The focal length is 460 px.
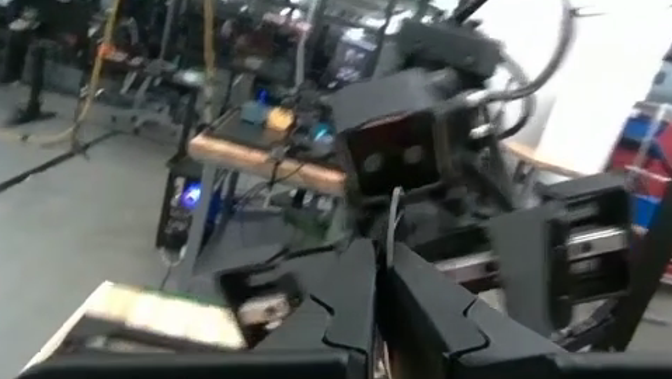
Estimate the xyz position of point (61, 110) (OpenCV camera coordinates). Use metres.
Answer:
(-2.680, -0.774, 4.391)

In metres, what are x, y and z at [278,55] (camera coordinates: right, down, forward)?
(-0.554, -1.292, 4.360)

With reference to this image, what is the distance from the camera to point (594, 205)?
0.615 feet

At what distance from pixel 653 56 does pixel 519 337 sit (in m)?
4.90

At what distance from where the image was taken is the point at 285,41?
14.324 ft

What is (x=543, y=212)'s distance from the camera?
0.575 ft

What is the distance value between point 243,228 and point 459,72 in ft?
8.82

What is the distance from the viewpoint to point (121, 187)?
10.665ft

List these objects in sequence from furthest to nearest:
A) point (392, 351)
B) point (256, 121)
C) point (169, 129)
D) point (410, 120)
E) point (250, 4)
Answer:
1. point (169, 129)
2. point (250, 4)
3. point (256, 121)
4. point (410, 120)
5. point (392, 351)

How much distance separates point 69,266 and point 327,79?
1995 millimetres

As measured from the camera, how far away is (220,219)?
8.968 ft

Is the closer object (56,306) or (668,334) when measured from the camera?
(56,306)

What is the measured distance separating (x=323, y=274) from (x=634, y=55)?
15.641ft

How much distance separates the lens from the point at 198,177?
251.7 centimetres

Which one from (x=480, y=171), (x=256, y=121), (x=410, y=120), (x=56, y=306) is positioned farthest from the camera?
(x=256, y=121)

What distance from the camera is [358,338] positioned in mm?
62

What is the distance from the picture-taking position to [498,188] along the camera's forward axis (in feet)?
0.66

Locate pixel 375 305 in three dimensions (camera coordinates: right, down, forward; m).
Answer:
(0.007, 0.020, 0.077)

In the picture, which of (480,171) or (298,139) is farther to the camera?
(298,139)

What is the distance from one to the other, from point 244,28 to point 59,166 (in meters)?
2.06

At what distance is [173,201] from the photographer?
2529 mm

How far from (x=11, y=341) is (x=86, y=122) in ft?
10.27
